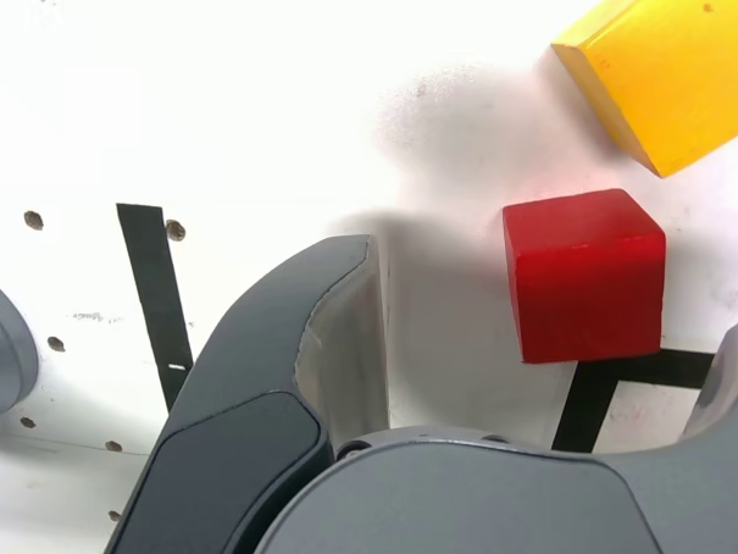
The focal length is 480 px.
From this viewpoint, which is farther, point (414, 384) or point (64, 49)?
point (414, 384)

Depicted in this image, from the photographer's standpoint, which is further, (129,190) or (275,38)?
(129,190)

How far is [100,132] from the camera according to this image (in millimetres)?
178

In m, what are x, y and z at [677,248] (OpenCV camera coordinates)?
(0.109, -0.010, 0.166)

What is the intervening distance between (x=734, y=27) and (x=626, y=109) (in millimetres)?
25

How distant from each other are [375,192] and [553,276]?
0.070 m

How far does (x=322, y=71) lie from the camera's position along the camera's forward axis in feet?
0.513

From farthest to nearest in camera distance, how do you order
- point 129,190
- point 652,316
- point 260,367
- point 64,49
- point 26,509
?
point 26,509
point 129,190
point 64,49
point 652,316
point 260,367

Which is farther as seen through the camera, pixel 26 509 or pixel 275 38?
pixel 26 509

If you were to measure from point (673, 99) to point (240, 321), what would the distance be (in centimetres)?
11.0

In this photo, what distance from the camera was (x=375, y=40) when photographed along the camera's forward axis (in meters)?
0.150

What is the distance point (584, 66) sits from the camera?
0.118 meters

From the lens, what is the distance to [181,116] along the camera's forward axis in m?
0.171

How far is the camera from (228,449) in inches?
2.64

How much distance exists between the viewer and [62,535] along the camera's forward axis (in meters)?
0.318

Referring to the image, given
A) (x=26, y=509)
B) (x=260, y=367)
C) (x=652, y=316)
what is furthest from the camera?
(x=26, y=509)

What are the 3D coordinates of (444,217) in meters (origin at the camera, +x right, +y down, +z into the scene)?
(0.027, -0.021, 0.173)

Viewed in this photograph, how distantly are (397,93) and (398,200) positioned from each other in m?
0.037

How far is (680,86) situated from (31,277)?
0.254 meters

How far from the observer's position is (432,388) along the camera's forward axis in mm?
211

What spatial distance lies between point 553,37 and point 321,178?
8.7cm

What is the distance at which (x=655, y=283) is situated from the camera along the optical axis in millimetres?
130

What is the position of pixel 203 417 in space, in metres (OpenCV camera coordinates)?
(-0.025, 0.022, 0.072)
